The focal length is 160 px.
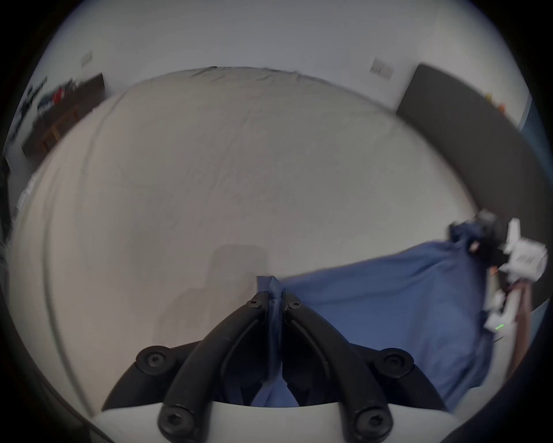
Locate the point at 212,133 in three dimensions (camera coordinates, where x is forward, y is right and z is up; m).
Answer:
(0.234, -0.106, 0.147)

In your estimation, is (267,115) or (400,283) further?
(267,115)

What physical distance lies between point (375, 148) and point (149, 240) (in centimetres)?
45.2

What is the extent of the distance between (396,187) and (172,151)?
39.5 cm

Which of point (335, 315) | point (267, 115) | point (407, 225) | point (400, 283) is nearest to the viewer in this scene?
point (335, 315)

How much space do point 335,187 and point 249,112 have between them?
247 mm

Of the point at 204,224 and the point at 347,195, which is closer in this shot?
the point at 204,224

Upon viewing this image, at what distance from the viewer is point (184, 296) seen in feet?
0.38

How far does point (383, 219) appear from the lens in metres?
0.21

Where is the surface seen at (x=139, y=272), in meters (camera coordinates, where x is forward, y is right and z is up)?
(0.112, -0.127, -0.047)

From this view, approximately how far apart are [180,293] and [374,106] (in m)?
1.12

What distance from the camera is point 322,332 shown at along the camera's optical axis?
6.2cm

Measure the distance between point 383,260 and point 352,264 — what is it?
0.139ft

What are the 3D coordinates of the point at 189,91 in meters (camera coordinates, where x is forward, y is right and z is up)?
(0.361, -0.275, 0.414)

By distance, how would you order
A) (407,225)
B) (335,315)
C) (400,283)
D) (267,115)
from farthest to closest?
1. (267,115)
2. (407,225)
3. (400,283)
4. (335,315)

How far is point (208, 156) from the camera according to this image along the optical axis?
20.4 centimetres

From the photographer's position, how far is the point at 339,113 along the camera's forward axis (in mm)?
405

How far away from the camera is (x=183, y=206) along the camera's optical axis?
0.16 meters

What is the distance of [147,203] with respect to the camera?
149mm

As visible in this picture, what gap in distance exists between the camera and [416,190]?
0.28 m

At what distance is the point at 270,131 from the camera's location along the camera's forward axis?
262mm

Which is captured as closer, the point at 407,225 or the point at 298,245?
the point at 298,245

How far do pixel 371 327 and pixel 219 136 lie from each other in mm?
325
